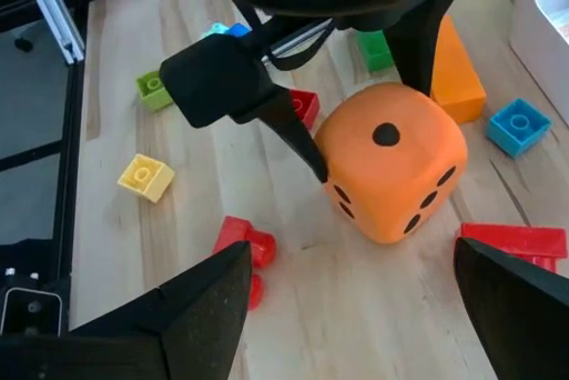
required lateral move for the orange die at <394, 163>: right
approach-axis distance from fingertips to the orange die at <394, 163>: 109 mm
